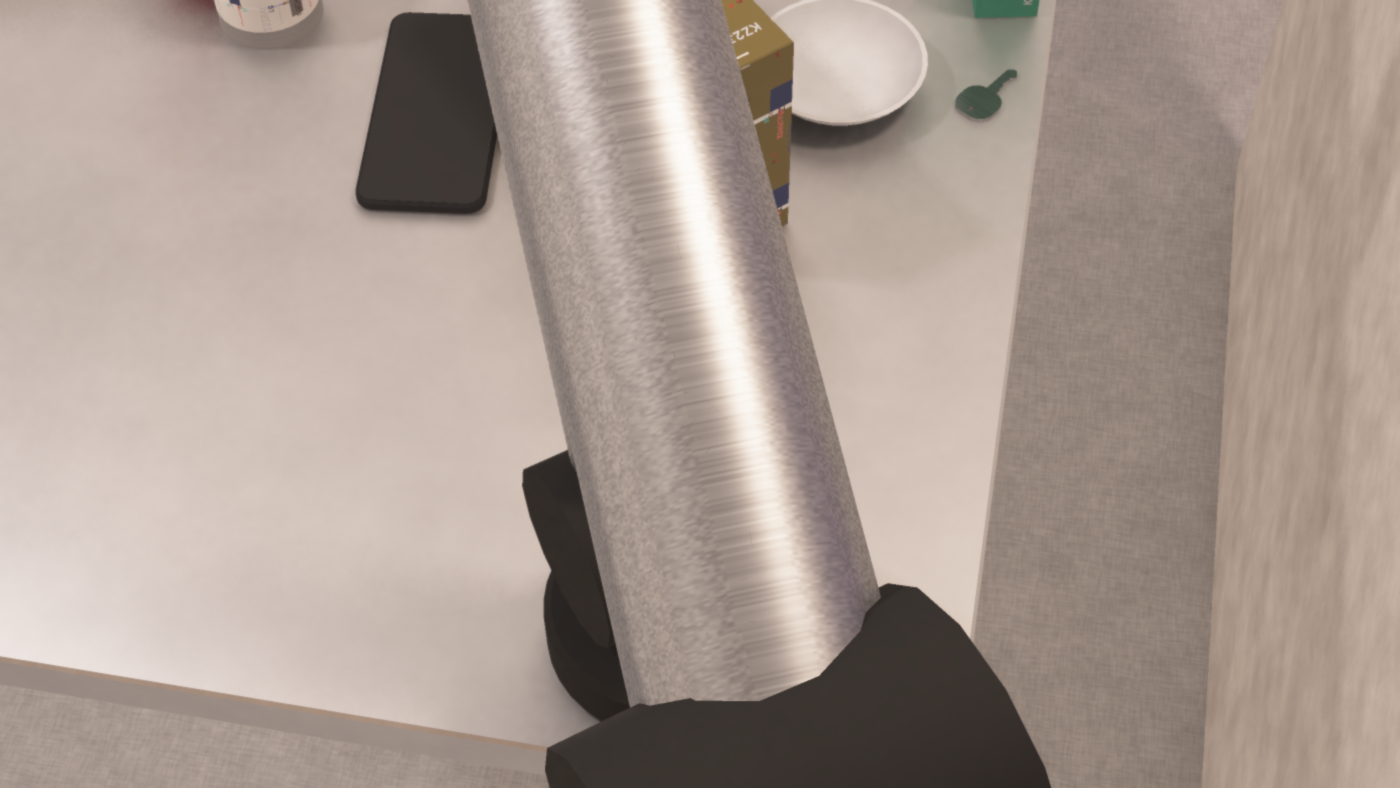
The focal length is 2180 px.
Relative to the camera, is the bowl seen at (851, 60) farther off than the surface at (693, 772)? Yes.
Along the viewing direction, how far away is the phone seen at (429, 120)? Looks like 129 centimetres.
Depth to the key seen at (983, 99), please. I'd estimate 131 centimetres.
